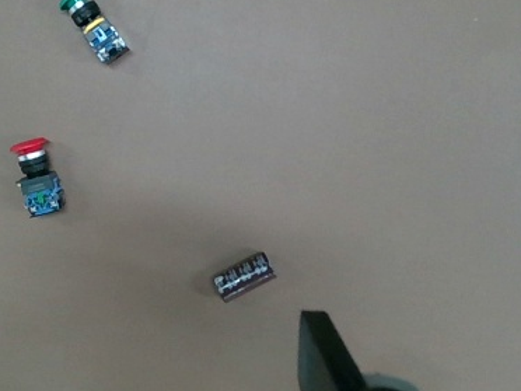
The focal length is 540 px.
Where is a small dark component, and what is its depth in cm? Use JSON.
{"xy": [251, 272], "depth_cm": 56.2}
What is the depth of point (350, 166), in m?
0.58
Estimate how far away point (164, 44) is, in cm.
58.0
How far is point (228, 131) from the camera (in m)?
0.58
